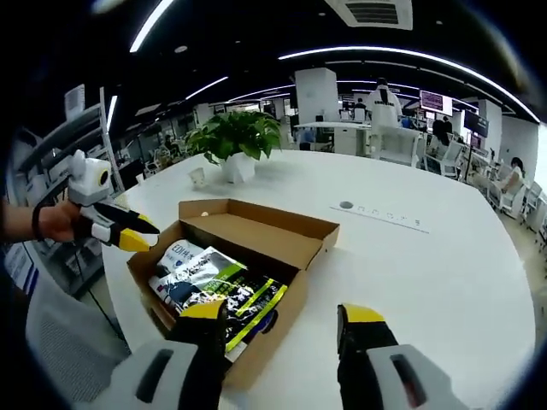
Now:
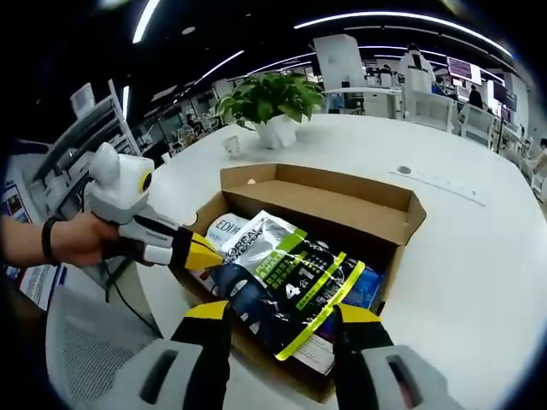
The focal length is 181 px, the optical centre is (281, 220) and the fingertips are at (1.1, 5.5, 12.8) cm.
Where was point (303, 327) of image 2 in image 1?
[234, 335]
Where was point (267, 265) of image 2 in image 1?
[213, 284]
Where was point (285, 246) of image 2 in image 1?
[226, 272]
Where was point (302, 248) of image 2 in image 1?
[241, 274]
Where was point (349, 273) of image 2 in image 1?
[275, 294]
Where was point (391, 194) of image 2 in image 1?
[318, 227]
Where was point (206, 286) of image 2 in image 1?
[160, 296]
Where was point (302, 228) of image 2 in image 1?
[238, 259]
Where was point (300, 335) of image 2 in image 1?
[231, 341]
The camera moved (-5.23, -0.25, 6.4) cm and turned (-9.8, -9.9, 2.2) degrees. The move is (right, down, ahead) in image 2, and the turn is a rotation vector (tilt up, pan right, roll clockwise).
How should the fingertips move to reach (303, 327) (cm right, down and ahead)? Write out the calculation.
Match in image 1: (234, 335)
Lens distortion: too large to triangulate
Estimated depth ≈ 13.7 cm
Right of the camera ≈ 2.0 cm
Down from the camera ≈ 9.4 cm
From the fingertips = (right, down, depth) − fingertips = (2.0, 9.4, 13.7) − (1.1, 5.5, 12.8) = (0.9, 3.9, 0.9) cm
If I closed now, would that point be between the fingertips? no
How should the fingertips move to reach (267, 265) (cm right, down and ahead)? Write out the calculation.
Match in image 1: (213, 284)
Lens distortion: too large to triangulate
Estimated depth ≈ 19.1 cm
Right of the camera = (x − centre x) × depth / focal length = (267 − 281) × 19.1 / 181 = -1.5 cm
Down from the camera = (y − centre y) × depth / focal length = (265 − 220) × 19.1 / 181 = 4.7 cm
From the fingertips = (right, down, depth) − fingertips = (-1.5, 4.7, 19.1) − (1.1, 5.5, 12.8) = (-2.6, -0.8, 6.3) cm
If I closed now, would that point be between the fingertips? no
